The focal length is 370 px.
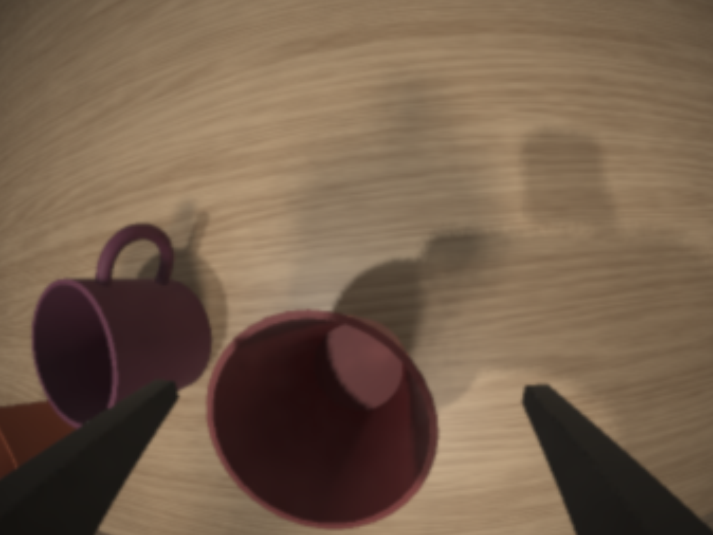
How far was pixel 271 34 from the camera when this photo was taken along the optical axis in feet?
0.80

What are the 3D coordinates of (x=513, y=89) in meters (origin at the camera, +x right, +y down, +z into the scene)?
(0.103, -0.121, 0.215)

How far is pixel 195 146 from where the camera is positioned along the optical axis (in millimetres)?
249

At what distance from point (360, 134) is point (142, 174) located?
0.17 metres

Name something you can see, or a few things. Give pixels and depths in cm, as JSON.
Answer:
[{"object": "cup", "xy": [322, 419], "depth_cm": 19.8}, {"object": "mug", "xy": [136, 328], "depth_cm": 16.8}]

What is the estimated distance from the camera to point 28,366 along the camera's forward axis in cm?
27.9

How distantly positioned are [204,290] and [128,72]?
0.22 m

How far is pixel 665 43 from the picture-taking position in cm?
19.4

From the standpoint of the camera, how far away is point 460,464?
0.694 ft

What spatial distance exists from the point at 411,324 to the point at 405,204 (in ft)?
0.24

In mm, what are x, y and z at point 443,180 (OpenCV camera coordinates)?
(53, -54, 221)

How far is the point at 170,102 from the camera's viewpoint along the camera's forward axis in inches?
10.06

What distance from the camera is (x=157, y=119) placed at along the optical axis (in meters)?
0.26

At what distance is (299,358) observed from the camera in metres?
0.20

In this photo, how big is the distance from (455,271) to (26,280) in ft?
1.34
